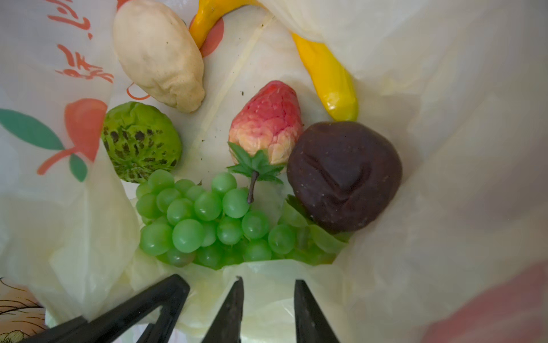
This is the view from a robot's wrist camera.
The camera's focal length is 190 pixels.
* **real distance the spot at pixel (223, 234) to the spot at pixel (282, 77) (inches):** 5.0
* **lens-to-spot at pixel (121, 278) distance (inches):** 4.2
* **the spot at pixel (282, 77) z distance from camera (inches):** 6.4
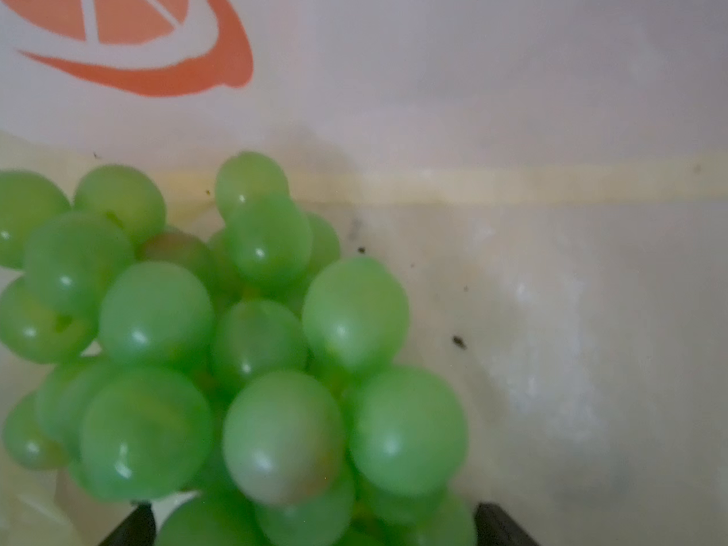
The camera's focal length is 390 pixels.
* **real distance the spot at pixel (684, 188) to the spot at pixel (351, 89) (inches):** 3.6
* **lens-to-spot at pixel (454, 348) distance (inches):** 4.3
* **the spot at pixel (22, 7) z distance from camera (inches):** 6.0
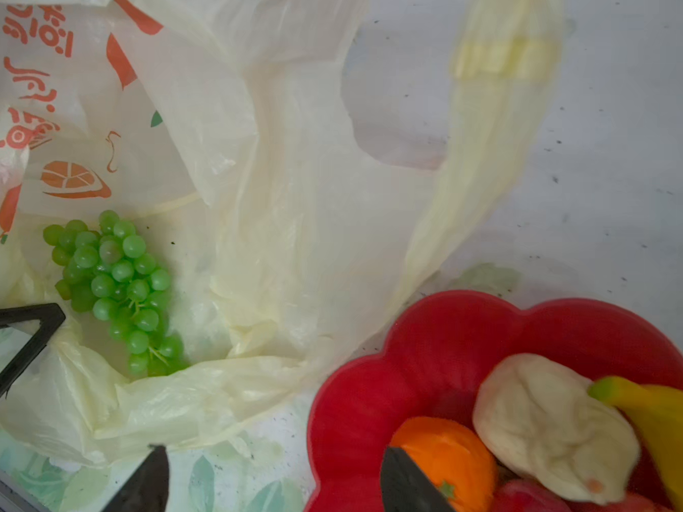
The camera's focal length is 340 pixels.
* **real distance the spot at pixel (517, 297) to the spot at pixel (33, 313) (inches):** 14.4
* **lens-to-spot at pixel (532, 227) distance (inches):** 11.8
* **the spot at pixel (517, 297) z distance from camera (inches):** 11.3
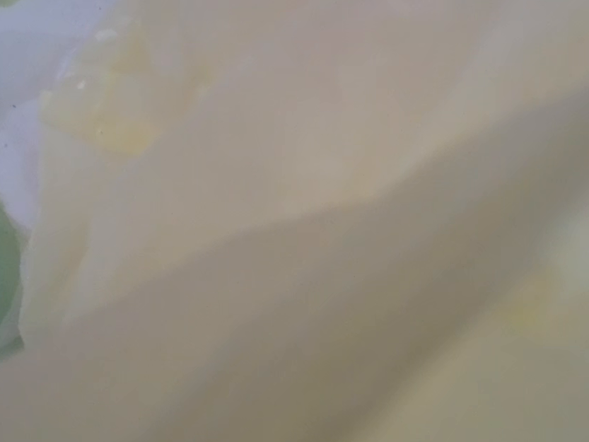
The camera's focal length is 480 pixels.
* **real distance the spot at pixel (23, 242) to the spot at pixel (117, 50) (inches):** 2.9
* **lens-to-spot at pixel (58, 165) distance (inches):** 5.9
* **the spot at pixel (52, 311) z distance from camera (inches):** 5.7
